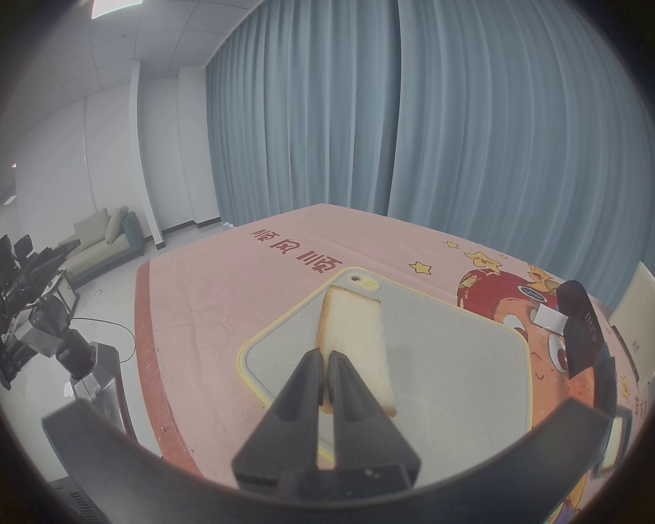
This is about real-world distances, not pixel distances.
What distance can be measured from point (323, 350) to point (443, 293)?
201 millimetres

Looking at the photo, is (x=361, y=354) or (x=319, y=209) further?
(x=319, y=209)

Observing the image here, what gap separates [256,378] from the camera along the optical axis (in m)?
0.12

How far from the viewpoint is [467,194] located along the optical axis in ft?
2.18

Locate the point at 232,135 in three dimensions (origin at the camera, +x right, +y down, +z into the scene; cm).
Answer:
(-115.3, -154.6, 171.6)

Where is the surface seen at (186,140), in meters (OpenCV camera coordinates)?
(-2.275, -1.978, 2.034)

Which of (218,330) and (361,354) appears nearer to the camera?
(361,354)

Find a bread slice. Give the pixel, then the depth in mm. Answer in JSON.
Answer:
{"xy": [351, 330], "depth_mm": 103}

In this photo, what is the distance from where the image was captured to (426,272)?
25.4 centimetres

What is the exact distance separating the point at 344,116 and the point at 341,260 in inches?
42.17

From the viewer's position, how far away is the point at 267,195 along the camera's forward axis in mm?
1706

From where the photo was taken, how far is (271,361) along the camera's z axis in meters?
0.14

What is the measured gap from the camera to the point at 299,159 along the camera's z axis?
49.85 inches

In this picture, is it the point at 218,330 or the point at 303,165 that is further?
the point at 303,165

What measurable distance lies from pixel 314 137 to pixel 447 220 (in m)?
1.02

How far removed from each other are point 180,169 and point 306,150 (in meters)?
2.71

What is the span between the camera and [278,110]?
1.17 m

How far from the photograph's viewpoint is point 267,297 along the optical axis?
0.683ft
